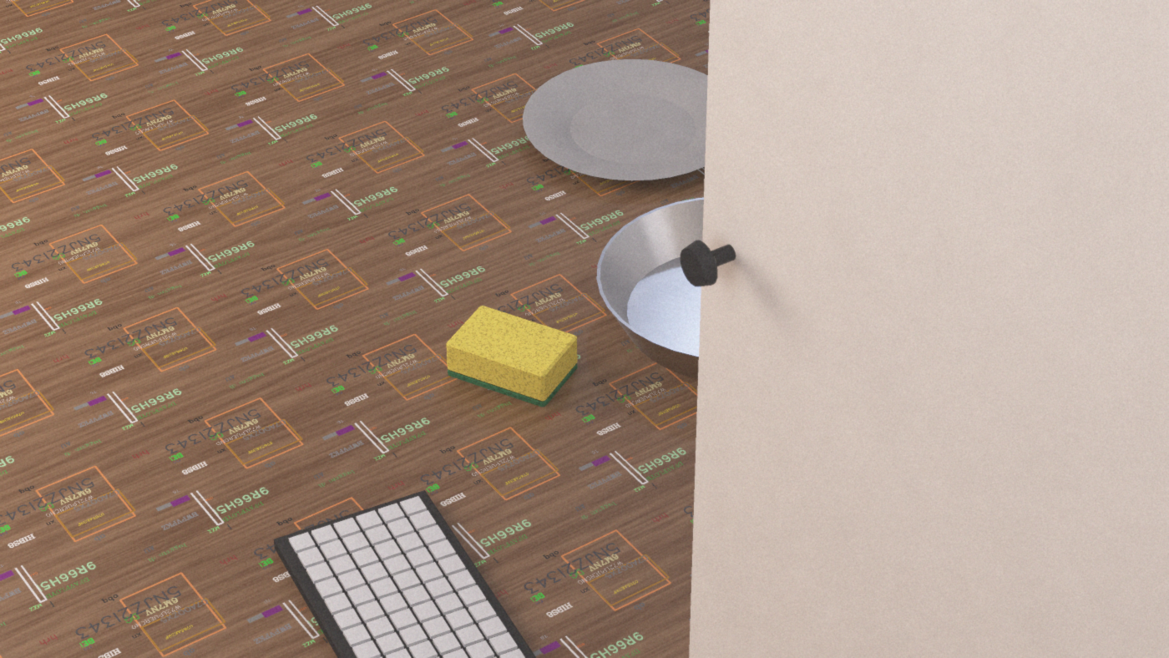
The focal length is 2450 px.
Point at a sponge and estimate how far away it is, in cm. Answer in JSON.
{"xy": [512, 356], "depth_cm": 207.6}
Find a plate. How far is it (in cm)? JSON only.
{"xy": [622, 119], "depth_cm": 242.0}
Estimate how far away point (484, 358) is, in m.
2.078
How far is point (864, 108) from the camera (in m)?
1.261
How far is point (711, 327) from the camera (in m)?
1.487
